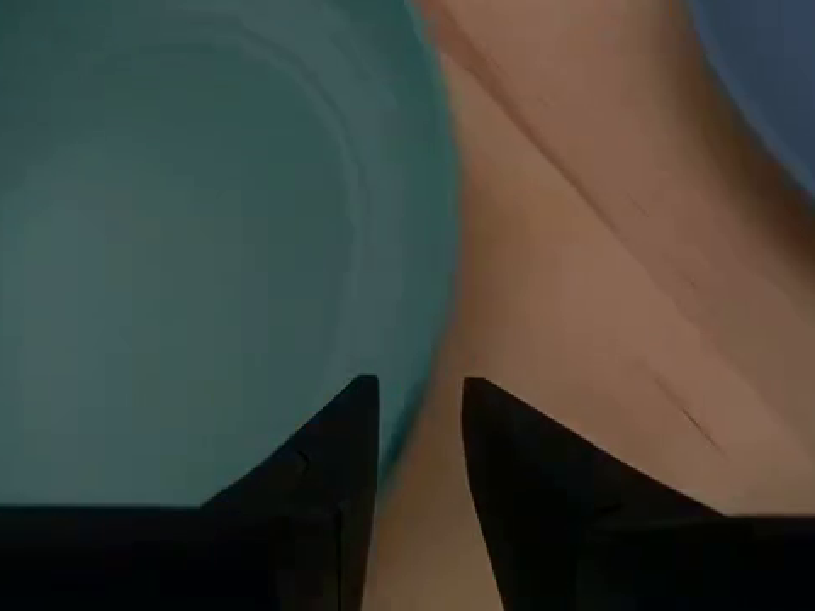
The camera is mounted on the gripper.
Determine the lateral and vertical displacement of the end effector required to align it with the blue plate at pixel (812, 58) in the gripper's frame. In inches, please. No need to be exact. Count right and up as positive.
3, 3

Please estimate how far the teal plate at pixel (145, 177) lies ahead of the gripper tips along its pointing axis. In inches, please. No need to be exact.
3

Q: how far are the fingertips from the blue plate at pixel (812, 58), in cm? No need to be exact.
12

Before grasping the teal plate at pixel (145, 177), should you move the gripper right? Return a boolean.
False

